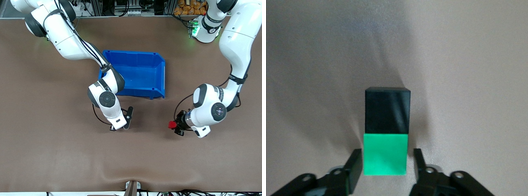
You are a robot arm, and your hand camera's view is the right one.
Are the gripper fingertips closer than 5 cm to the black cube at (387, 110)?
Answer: No.
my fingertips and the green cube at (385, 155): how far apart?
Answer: Approximately 1.9 in.
